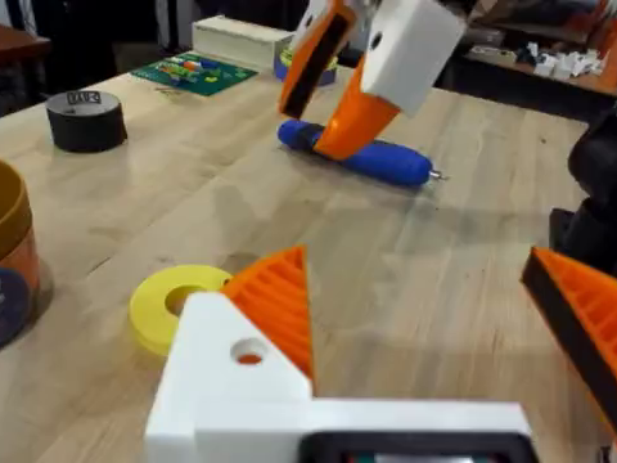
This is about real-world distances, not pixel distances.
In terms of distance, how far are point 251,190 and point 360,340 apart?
24.2 cm

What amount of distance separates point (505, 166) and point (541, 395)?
408 mm

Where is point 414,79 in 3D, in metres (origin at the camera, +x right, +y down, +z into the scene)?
(0.057, -0.082, 0.254)

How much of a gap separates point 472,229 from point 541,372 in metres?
0.196

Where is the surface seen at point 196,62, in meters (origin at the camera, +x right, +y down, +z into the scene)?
(-0.213, -0.320, 0.890)

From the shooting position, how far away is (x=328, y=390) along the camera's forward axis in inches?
13.19

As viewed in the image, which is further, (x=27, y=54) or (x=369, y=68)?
(x=27, y=54)

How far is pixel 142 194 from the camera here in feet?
1.684

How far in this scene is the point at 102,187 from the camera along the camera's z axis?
519 millimetres

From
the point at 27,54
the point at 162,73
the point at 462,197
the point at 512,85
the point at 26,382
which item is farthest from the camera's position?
the point at 512,85

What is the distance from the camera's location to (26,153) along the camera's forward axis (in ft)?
1.831

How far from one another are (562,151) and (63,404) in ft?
2.496

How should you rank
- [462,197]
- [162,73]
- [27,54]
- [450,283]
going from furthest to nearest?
1. [27,54]
2. [162,73]
3. [462,197]
4. [450,283]

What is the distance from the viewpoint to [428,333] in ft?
1.285

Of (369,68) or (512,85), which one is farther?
(512,85)

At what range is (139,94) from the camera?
2.445 ft

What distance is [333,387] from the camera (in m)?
0.337

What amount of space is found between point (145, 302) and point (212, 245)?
0.107 metres

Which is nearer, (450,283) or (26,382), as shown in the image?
(26,382)

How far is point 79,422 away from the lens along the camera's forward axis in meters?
0.294

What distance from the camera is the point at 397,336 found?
1.263 feet

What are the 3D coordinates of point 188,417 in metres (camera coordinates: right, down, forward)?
(-0.028, 0.044, 0.110)

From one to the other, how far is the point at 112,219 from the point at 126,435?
244mm
